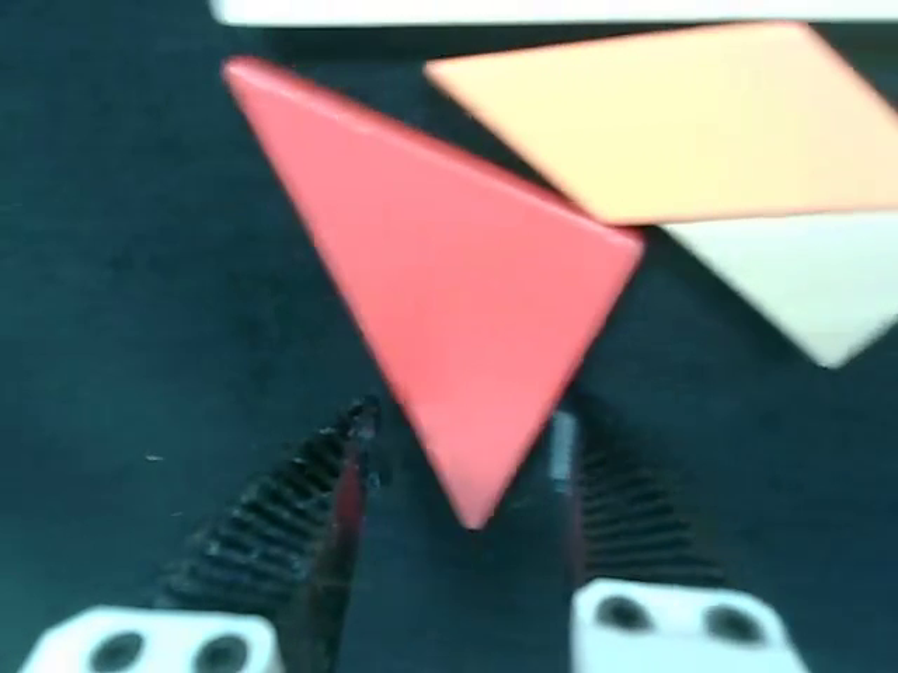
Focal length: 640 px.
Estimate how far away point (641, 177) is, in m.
0.096
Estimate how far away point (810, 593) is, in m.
0.134
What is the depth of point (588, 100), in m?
0.093
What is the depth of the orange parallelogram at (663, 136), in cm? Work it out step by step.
Real size ≈ 2.7 cm
Opposite edges: (658, 33), (668, 220)
Size in pixels = √((668 − 658)² + (220 − 33)²) = 187 px
Depth = focal length × real size ÷ size in pixels = 640 × 2.7 ÷ 187 = 9.2 cm
